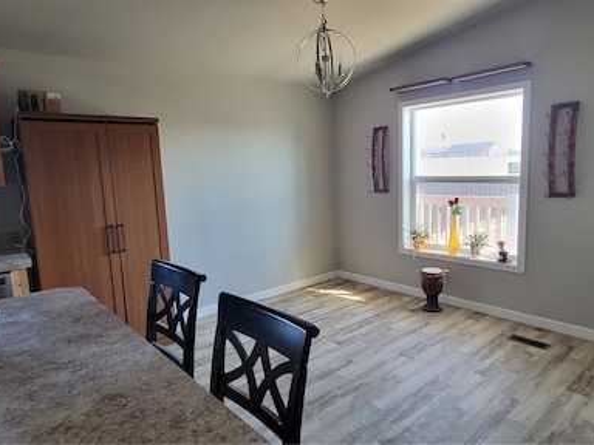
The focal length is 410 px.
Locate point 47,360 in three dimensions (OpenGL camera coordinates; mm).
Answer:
(-754, -419, -1257)

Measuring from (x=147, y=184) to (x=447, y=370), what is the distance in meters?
2.55

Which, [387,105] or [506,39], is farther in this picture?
[387,105]

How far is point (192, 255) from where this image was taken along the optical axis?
391 centimetres

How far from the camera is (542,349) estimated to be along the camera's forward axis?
9.93ft

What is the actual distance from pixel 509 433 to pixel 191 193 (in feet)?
9.95

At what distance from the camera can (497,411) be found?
7.59 feet

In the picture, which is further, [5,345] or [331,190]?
[331,190]

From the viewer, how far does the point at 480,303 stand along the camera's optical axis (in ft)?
12.5

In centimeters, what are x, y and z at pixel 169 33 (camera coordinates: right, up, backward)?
(-93, 139, -303)

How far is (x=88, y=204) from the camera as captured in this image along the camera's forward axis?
2901mm

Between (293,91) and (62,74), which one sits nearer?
(62,74)

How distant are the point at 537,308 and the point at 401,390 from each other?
66.5 inches

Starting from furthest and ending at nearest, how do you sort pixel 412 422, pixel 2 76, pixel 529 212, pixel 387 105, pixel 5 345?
pixel 387 105
pixel 529 212
pixel 2 76
pixel 412 422
pixel 5 345

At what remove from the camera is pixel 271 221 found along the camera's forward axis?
4478 mm

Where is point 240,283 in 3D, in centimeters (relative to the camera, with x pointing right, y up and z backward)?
(-58, -63, -428)

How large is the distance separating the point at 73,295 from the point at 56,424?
3.49 ft

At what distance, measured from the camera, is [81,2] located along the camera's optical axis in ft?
8.21

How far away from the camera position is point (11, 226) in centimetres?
302

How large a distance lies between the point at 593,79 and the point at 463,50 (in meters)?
1.08

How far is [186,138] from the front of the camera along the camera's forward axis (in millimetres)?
3771

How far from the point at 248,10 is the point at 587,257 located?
314 cm

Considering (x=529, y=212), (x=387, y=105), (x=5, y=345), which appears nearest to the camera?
(x=5, y=345)
